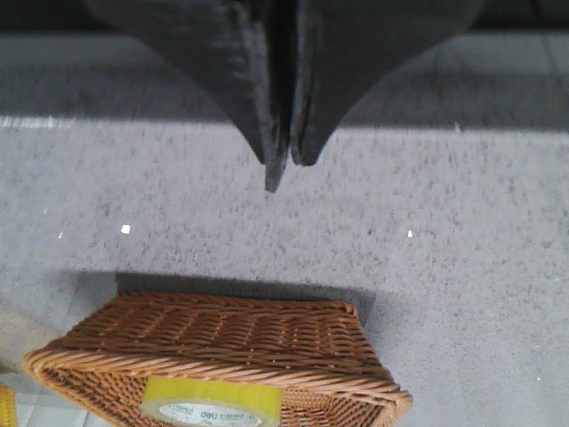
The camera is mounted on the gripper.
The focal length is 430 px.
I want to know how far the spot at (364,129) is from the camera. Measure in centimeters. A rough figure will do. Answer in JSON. {"value_cm": 18}
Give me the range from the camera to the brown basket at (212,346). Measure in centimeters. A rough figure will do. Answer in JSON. {"value_cm": 26}
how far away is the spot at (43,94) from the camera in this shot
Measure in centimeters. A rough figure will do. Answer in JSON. {"value_cm": 19}
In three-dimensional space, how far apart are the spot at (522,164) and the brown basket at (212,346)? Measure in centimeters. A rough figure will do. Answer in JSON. {"value_cm": 19}
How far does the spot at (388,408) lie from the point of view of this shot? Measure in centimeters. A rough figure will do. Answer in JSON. {"value_cm": 27}
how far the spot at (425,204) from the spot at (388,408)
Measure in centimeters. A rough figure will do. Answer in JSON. {"value_cm": 14}
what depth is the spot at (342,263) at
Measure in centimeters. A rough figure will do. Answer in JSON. {"value_cm": 26}
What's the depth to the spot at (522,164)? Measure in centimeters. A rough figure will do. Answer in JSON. {"value_cm": 18}
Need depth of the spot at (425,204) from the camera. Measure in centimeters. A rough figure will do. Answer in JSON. {"value_cm": 21}
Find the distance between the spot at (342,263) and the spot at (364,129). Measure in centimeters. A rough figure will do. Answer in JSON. {"value_cm": 11}
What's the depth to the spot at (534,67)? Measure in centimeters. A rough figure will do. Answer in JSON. {"value_cm": 19}
